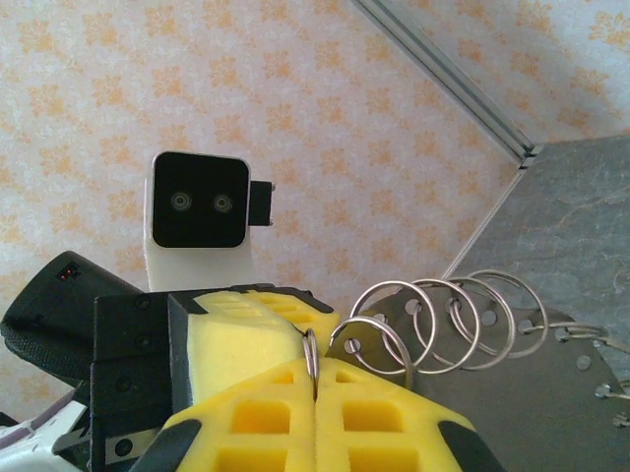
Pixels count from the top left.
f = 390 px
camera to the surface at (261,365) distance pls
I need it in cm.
I'd say 9.9 centimetres.

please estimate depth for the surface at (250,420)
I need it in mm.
It's roughly 72 millimetres from the lens.

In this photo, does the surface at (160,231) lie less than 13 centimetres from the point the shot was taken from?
no

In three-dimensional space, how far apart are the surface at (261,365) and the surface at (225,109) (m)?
Roughly 0.635 metres in a straight line.

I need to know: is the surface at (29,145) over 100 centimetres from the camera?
no

